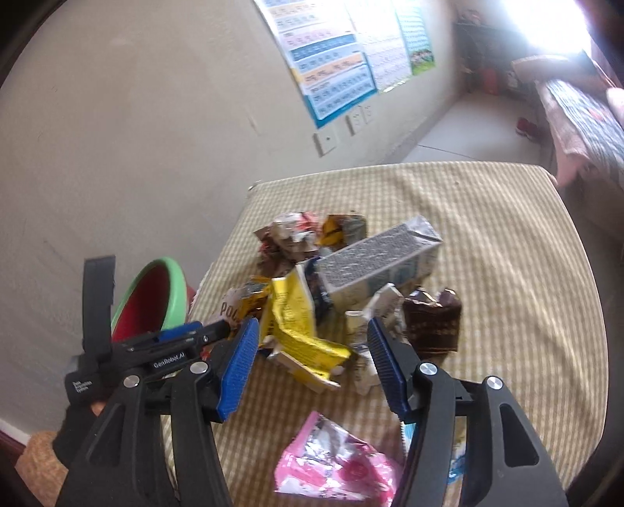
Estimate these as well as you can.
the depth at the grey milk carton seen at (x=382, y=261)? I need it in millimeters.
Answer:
194 millimeters
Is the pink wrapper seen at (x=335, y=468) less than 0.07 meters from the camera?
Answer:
nope
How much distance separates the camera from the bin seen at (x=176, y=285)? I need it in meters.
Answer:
0.316 meters
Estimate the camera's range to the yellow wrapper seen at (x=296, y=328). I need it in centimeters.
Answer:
18.8 centimeters
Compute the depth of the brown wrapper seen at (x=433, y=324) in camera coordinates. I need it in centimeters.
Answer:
16.7 centimeters
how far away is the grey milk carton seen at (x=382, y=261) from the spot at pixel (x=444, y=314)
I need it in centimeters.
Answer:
6.8 centimeters
